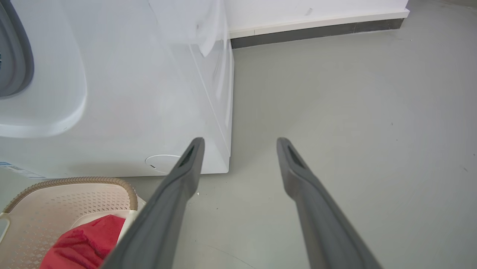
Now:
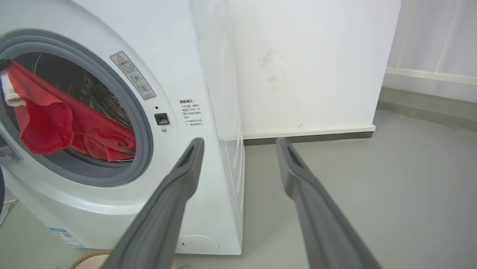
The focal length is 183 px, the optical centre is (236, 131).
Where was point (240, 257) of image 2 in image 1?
[228, 176]
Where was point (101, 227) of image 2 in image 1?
[41, 155]
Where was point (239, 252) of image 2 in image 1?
[226, 171]
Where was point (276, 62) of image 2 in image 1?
out of view
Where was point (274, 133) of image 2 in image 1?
[272, 27]
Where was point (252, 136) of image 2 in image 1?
[242, 32]
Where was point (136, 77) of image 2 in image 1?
out of view
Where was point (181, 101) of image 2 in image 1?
out of view
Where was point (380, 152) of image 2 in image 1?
[410, 47]
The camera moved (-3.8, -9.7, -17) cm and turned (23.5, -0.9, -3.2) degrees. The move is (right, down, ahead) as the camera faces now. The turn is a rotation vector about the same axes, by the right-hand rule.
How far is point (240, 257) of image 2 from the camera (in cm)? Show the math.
Match in image 1: (228, 176)
Lens distortion: small
Corrected for the turn = (228, 176) rotated by (-23.5, 0.9, 3.2) degrees = (224, 270)
Parallax in x = 224 − 240 = -16 px
Pixels from centre = 224 − 236 = -12 px
Depth = (focal length × move right − pixels from centre × move ahead) ÷ parallax = (183 × (-3.8) − (-12) × (-17)) ÷ (-16) = (-695.4 − 204) ÷ (-16) = -899.4 ÷ (-16) = 56.2 cm
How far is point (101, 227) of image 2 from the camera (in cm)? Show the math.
Match in image 1: (41, 155)
Lens distortion: too large to triangulate
Depth ≈ 50.9 cm
